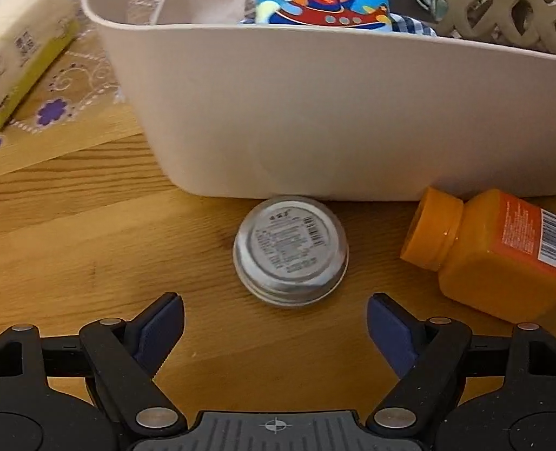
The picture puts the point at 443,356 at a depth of 8.6 centimeters.
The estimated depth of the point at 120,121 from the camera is 24.8 centimeters.
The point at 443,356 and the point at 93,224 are 19.2 centimeters apart.
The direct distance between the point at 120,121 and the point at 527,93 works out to 23.2 centimeters.
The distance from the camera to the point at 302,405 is 16.7 centimeters.
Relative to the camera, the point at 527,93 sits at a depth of 11.6 centimeters.
